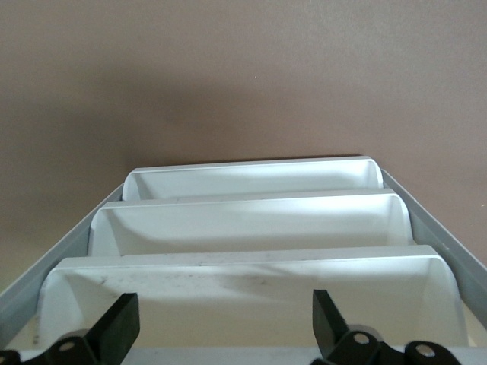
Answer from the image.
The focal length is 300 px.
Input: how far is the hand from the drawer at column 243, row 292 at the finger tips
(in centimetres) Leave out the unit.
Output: 2.8
